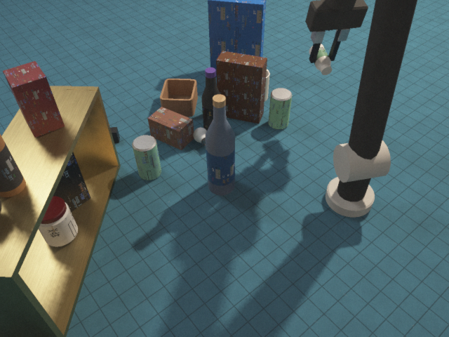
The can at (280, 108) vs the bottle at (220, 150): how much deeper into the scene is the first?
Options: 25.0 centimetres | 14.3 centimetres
25.0 centimetres
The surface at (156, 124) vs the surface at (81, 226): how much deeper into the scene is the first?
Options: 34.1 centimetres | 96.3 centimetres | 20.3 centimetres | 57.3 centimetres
20.3 centimetres
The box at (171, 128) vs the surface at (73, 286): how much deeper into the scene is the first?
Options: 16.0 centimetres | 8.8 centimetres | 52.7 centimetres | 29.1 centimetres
29.1 centimetres
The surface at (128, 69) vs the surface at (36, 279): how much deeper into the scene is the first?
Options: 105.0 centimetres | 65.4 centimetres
65.4 centimetres
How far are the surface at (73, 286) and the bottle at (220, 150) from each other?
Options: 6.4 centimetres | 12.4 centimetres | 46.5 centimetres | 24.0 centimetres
46.5 centimetres
